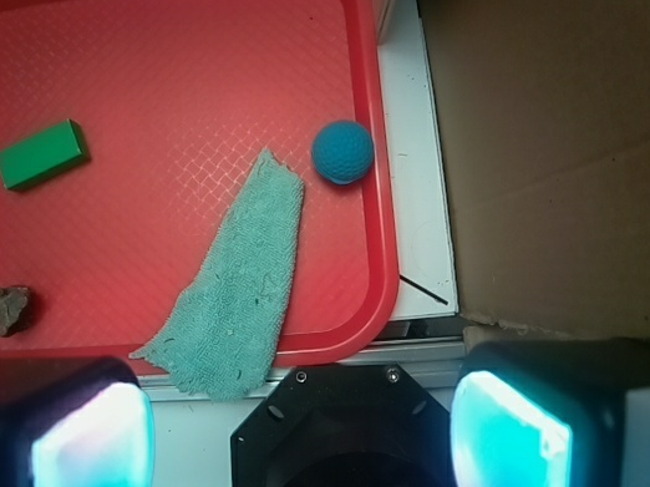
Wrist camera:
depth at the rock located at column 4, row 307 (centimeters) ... 25.6
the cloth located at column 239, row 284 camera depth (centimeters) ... 27.9
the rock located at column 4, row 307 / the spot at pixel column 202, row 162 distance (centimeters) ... 17.1
